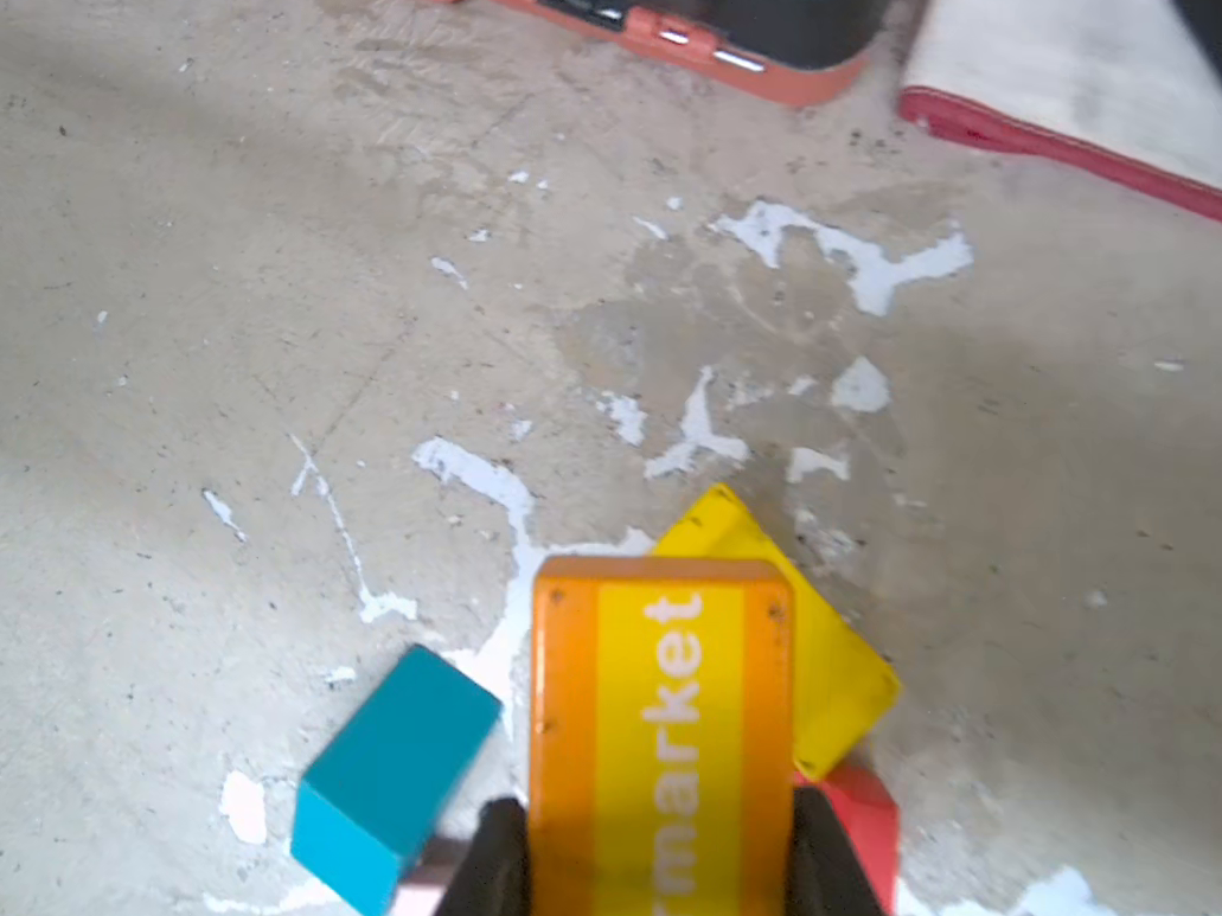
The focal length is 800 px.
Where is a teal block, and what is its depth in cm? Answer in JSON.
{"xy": [385, 774], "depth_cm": 18.7}
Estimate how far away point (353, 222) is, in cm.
23.5
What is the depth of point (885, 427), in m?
0.212
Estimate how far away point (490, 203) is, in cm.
23.3
